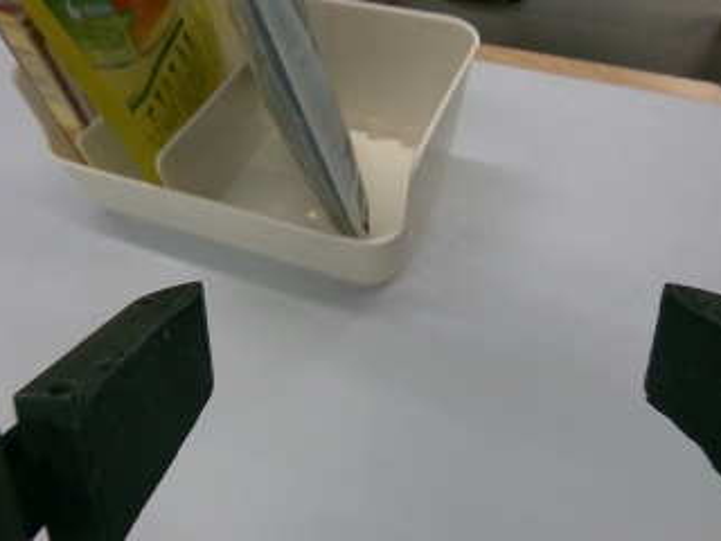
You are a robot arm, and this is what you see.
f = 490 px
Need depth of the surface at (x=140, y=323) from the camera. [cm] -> Maybe 7.7 centimetres.
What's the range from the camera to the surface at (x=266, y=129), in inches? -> 14.0 inches from the camera.
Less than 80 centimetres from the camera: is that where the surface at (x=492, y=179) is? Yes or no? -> yes
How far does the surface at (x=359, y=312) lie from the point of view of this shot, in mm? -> Maybe 270 millimetres.
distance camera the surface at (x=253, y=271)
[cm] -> 29.1 centimetres from the camera.
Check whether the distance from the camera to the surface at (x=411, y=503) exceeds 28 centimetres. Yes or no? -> no
